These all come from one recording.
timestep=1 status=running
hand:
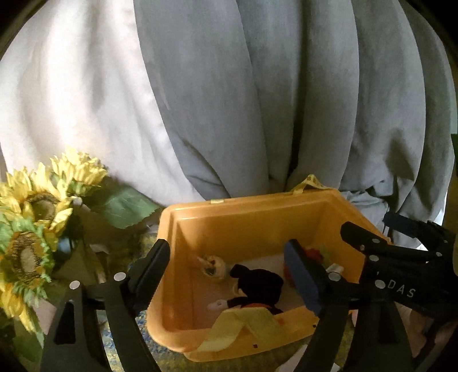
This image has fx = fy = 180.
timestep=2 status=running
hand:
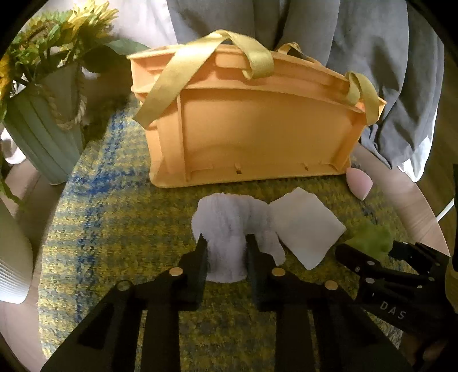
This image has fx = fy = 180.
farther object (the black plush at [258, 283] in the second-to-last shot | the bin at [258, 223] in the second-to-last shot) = The bin.
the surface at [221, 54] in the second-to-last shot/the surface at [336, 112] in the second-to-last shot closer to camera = The surface at [221, 54] in the second-to-last shot.
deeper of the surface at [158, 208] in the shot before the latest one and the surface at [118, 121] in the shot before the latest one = The surface at [158, 208] in the shot before the latest one.
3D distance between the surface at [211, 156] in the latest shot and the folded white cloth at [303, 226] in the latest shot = 120 mm.
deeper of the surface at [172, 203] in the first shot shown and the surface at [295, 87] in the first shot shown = The surface at [172, 203] in the first shot shown.
